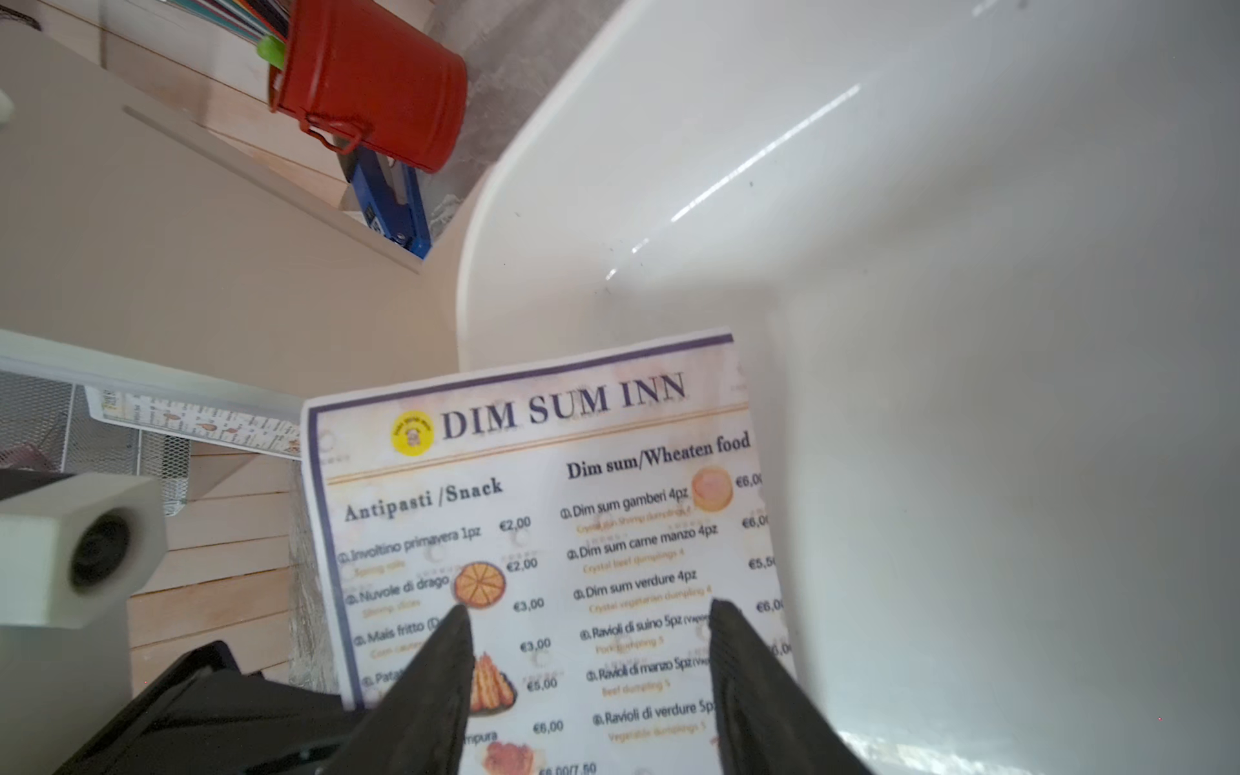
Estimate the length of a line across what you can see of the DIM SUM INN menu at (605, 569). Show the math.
True size ≈ 14.5 cm
Edge pixels: (328, 615), (770, 542)
Apparent size = √((770 − 328)² + (615 − 542)²) = 448 px
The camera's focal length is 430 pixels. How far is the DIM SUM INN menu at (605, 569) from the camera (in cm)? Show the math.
Depth = focal length × true size ÷ apparent size = 430 × 14.5 ÷ 448 = 13.9 cm
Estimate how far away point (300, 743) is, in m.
0.123
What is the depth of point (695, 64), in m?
0.125
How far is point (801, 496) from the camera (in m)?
0.148
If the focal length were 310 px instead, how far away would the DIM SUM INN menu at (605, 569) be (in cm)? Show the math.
Depth = focal length × true size ÷ apparent size = 310 × 14.5 ÷ 448 = 10.0 cm
